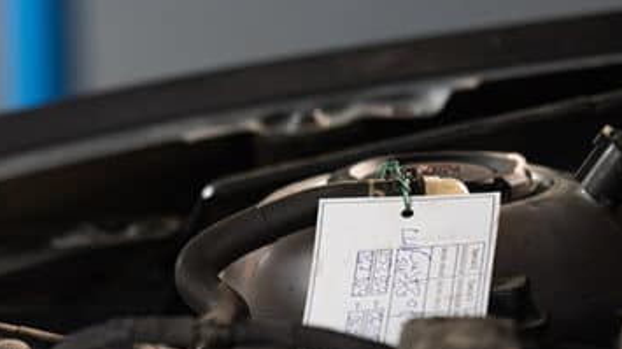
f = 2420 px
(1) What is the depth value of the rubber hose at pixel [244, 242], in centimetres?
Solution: Estimated at 102.9 cm.
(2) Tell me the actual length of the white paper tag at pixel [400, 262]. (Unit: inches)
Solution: It's 3.2 in long.
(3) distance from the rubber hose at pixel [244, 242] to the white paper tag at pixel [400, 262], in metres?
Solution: Estimated: 0.066 m.
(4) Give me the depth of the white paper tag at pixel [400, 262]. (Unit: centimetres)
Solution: It's roughly 101.0 cm from the lens.
